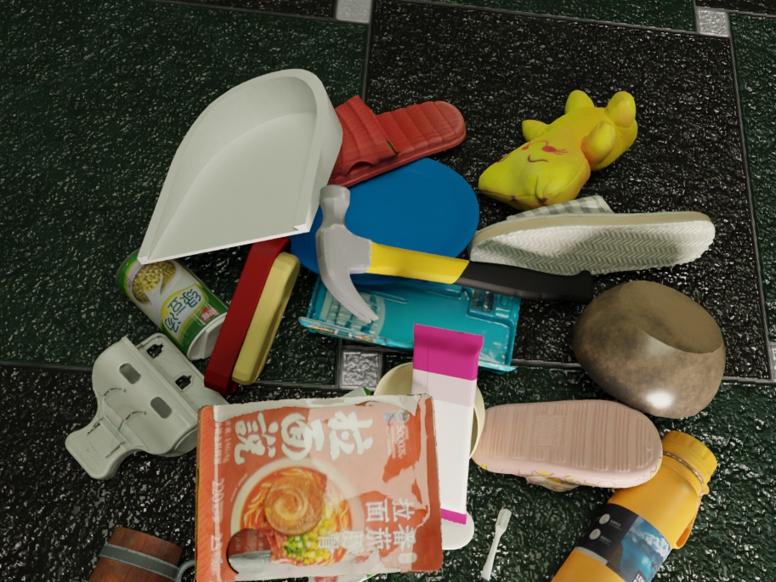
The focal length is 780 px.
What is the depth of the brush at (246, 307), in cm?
79.7
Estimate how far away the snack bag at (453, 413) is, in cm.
75.3
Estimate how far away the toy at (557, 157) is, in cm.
93.1
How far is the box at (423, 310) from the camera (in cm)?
83.5
